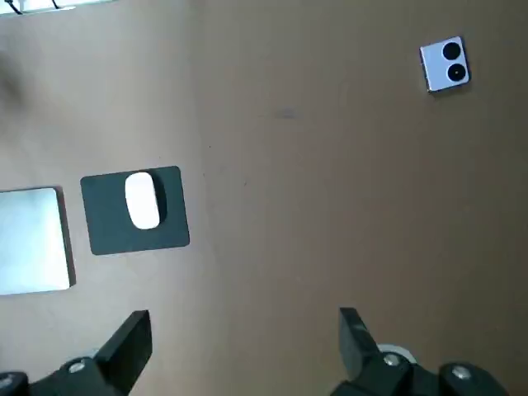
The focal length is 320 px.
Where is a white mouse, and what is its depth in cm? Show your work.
Position in the image: (140, 191)
Edges: (136, 172), (147, 228)
Apparent size = sqrt((147 - 136)**2 + (228 - 172)**2) = 57 px
True size ~ 11.4 cm
Depth = focal length * true size / apparent size = 320 * 11.4 / 57 = 64.0 cm
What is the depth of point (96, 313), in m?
0.671
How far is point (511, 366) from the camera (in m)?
0.644
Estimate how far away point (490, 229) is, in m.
0.625
